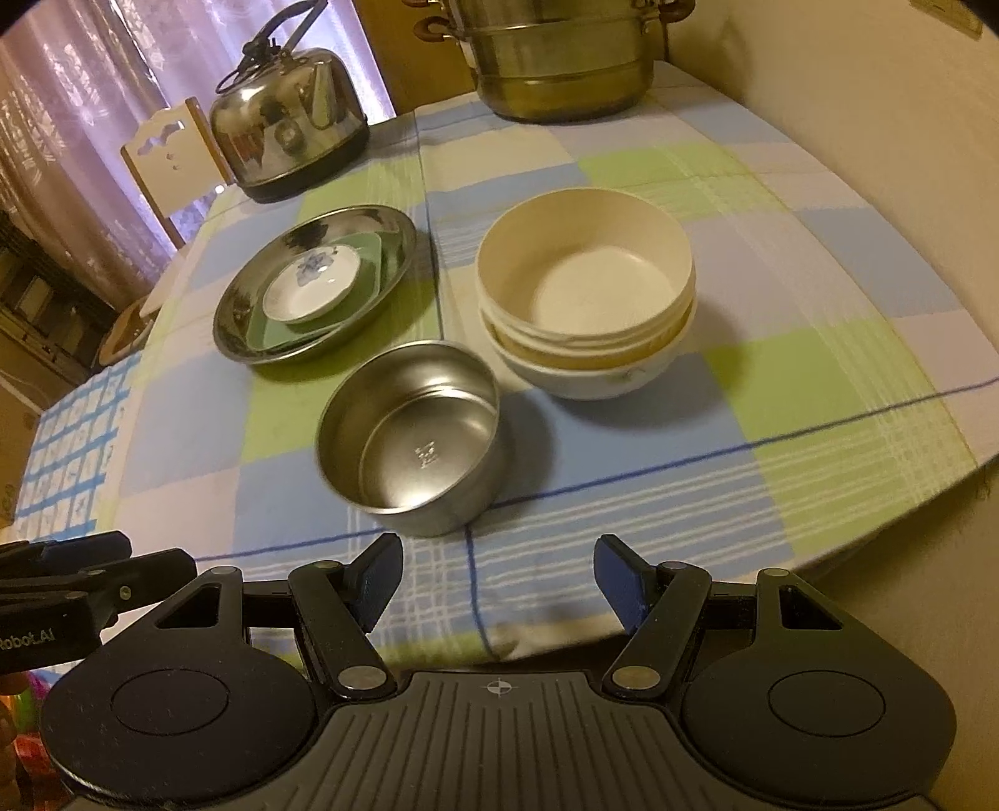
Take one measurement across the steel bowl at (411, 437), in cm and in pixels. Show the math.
Physical size ≈ 11.7 cm
Edges: (400, 345), (418, 537)
Size in pixels = √((418 − 400)² + (537 − 345)²) = 193 px
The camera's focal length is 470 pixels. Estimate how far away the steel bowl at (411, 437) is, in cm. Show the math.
Distance from the camera = focal length × physical size / size in pixels = 470 × 11.7 / 193 = 28.5 cm
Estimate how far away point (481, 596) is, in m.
0.238
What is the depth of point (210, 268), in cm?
50.9
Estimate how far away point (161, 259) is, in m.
1.483
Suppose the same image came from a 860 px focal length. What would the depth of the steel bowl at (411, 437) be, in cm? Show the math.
Distance from the camera = focal length × physical size / size in pixels = 860 × 11.7 / 193 = 52.1 cm
